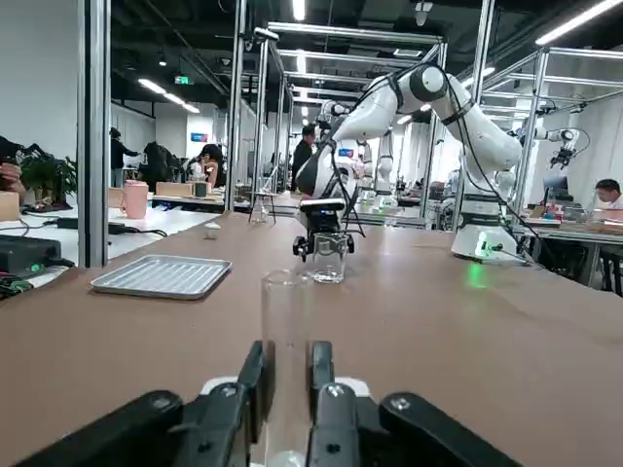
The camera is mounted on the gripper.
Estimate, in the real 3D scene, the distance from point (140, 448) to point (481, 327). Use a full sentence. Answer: The distance from point (140, 448) to point (481, 327) is 61.4 centimetres.
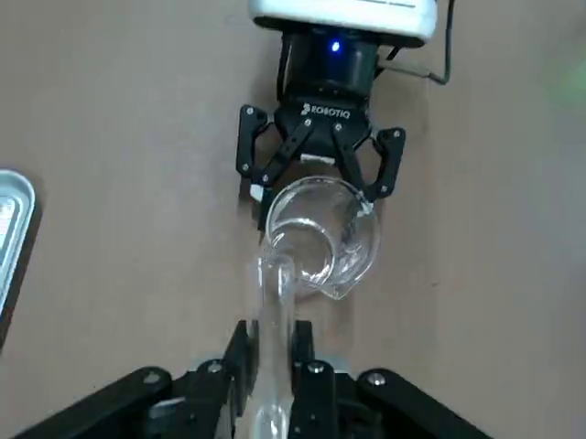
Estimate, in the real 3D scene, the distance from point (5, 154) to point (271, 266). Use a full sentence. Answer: The distance from point (5, 154) to point (271, 266) is 30.1 centimetres.
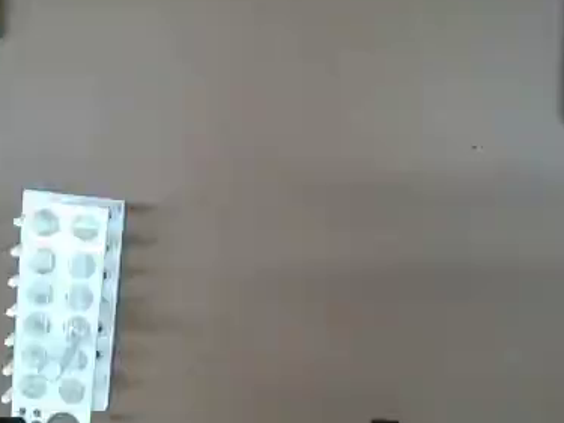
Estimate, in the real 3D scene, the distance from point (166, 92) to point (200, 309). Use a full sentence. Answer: The distance from point (166, 92) to point (200, 309) is 22.0 centimetres.
